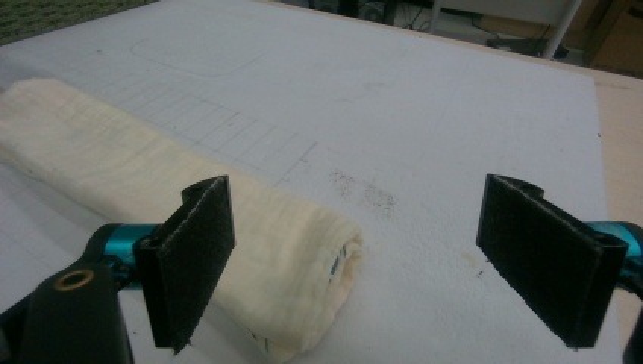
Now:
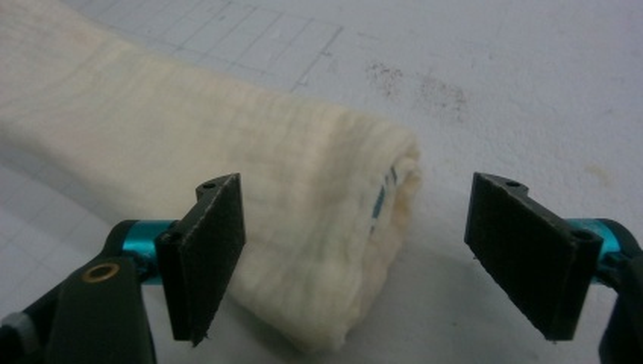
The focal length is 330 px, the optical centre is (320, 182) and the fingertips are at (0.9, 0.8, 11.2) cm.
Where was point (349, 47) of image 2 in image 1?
[320, 157]
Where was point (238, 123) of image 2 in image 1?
[246, 206]
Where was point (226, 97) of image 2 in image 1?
[240, 188]
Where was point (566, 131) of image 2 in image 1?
[453, 229]
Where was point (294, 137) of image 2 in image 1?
[284, 220]
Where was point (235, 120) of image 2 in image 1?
[244, 204]
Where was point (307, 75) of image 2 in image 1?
[288, 174]
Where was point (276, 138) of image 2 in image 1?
[272, 220]
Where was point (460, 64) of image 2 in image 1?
[393, 178]
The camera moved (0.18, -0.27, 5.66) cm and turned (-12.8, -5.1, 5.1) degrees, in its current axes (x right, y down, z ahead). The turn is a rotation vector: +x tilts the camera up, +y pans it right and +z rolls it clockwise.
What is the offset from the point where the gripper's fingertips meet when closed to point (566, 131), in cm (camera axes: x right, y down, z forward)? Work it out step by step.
Match in image 1: (453, 229)
Lens distortion: small
Corrected for the turn = (453, 229) rotated by (12.8, 5.1, -5.1) degrees = (489, 142)
Disparity in x = 489 - 566 = -77 px
Pixels from centre = 489 - 320 = 169 px
Depth = (focal length * move right - pixels from centre * move ahead) / disparity = (330 * 0.18 - 169 * 5.66) / (-77) = (59.4 - 956.54) / (-77) = -897.14 / (-77) = 11.7 cm
Right of the camera = (x - centre x) * depth / focal length = (566 - 320) * 11.7 / 330 = 8.7 cm
Down from the camera = (y - centre y) * depth / focal length = (131 - 182) * 11.7 / 330 = -1.8 cm
From the fingertips = (right, down, depth) - fingertips = (8.7, -1.8, 11.7) - (0.9, 0.8, 11.2) = (7.8, -2.6, 0.5) cm
Between the fingers? no
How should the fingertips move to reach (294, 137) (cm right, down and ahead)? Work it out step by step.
Match in image 1: (284, 220)
Lens distortion: small, but the point shifts too little to triangulate reliably
Depth ≈ 10.3 cm
Right of the camera = (x - centre x) * depth / focal length = (294 - 320) * 10.3 / 330 = -0.8 cm
Down from the camera = (y - centre y) * depth / focal length = (137 - 182) * 10.3 / 330 = -1.4 cm
From the fingertips = (right, down, depth) - fingertips = (-0.8, -1.4, 10.3) - (0.9, 0.8, 11.2) = (-1.7, -2.2, -0.9) cm
Between the fingers? no
